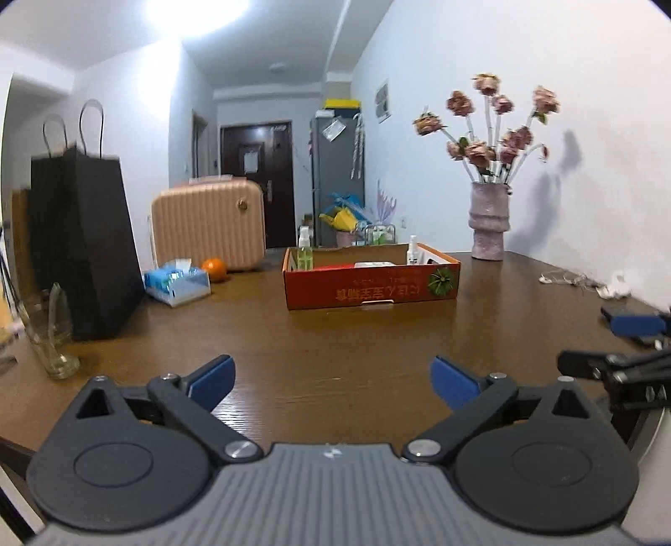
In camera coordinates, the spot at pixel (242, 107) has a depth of 436.3 cm.
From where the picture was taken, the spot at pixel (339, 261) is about 74.8 cm away.
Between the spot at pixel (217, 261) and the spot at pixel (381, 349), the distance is 48.9 cm.
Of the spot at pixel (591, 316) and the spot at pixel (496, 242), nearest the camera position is the spot at pixel (591, 316).
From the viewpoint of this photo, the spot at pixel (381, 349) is 40.2 cm away.
